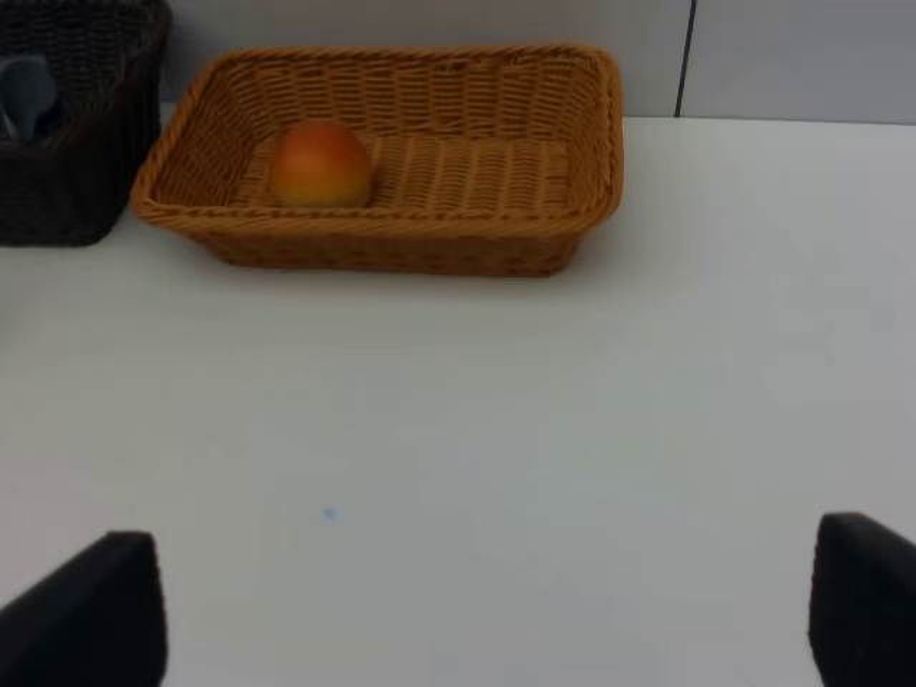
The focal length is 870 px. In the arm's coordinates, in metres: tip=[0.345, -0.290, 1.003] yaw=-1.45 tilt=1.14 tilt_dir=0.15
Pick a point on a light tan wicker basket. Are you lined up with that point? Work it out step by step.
Light tan wicker basket: at (387, 248)
Spot straight below the gripper: below the picture
Error right in the picture ≈ -0.050 m
Error up in the picture ≈ 0.354 m
Picture right, in the arm's axes = (cos(yaw), sin(yaw)) = (cos(-1.45), sin(-1.45)) = (0.121, -0.993)
Picture up, in the arm's axes = (-sin(yaw), cos(yaw)) = (0.993, 0.121)
Move = error right · picture right + error up · picture up = -0.050 · (0.121, -0.993) + 0.354 · (0.993, 0.121) = (0.345, 0.092) m
New position = tip + move = (0.345, -0.290) + (0.345, 0.092) = (0.690, -0.198) m
Length of the move = √(0.345² + 0.092²) = 0.357 m
Lined up (within 0.02 m)? 0.357 ≥ 0.02, so no
